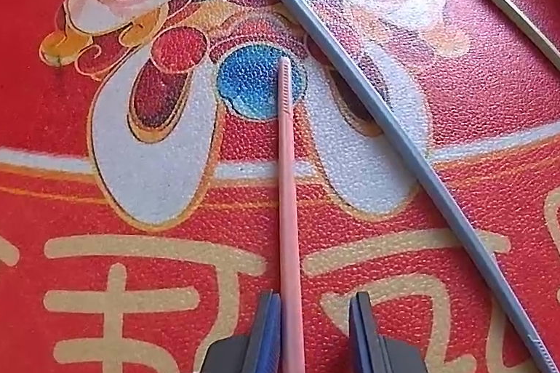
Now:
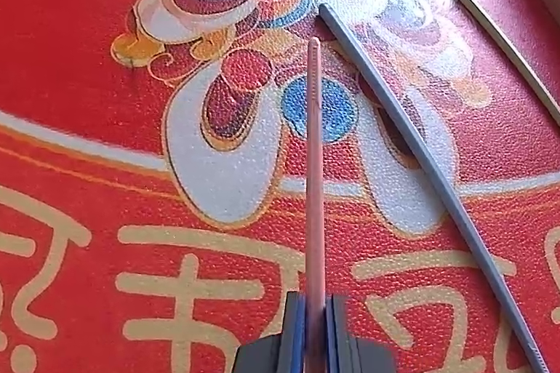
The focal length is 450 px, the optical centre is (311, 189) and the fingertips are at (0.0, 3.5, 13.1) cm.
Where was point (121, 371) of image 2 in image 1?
out of view
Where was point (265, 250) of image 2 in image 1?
[198, 251]
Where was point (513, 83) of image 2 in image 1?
[495, 26]
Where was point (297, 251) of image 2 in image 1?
[236, 248]
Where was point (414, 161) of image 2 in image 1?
[376, 127]
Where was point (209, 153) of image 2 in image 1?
[136, 146]
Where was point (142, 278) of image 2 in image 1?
[69, 295]
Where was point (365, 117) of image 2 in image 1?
[315, 83]
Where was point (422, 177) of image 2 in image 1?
[386, 145]
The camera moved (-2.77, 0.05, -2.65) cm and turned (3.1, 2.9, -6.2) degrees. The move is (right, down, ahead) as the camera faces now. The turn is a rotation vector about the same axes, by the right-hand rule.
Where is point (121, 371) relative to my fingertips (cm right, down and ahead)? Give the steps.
Same point in image 1: out of view, so can't triangulate
Depth by eye ≈ 12.8 cm
Right of the camera ≈ -6.2 cm
Down from the camera ≈ 5.9 cm
Offset = (right, down, depth) - fingertips = (-6.2, 5.9, 12.8) - (0.0, 3.5, 13.1) = (-6.2, 2.4, -0.3) cm
Between the fingers? no
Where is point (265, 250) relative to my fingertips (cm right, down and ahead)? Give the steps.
Same point in image 1: (198, 251)
Lens distortion: small
Corrected for the turn = (198, 251) rotated by (-3.1, -2.9, 6.2) degrees = (165, 263)
Shift in x = 165 - 265 = -100 px
Pixels from centre = 165 - 311 = -146 px
Depth = (focal length · move right - pixels from centre · move ahead) / shift = (450 · (-2.77) - (-146) · (-2.65)) / (-100) = (-1246.5 - 386.9) / (-100) = -1633.4 / (-100) = 16.3 cm
Right of the camera = (x - centre x) · depth / focal length = (265 - 311) · 16.3 / 450 = -1.7 cm
Down from the camera = (y - centre y) · depth / focal length = (250 - 189) · 16.3 / 450 = 2.2 cm
Offset = (right, down, depth) - fingertips = (-1.7, 2.2, 16.3) - (0.0, 3.5, 13.1) = (-1.7, -1.3, 3.2) cm
Between the fingers? no
